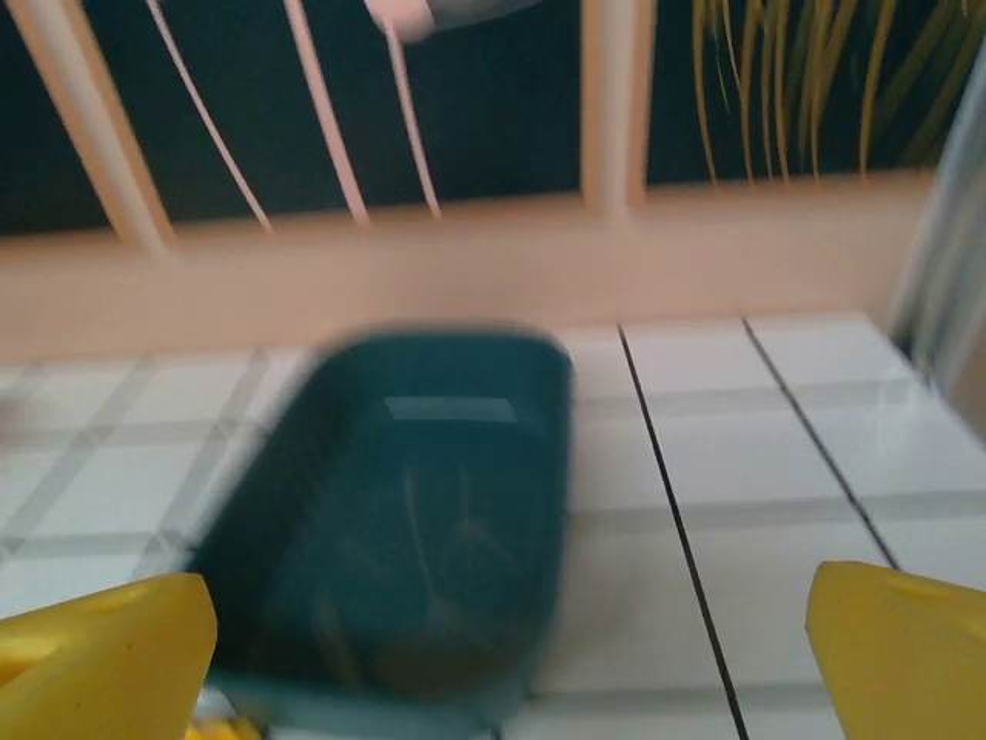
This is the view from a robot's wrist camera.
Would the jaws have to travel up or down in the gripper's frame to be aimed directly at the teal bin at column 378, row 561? Down.
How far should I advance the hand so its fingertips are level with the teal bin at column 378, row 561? 7.0 inches.
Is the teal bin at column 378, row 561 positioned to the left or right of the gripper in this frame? Left.
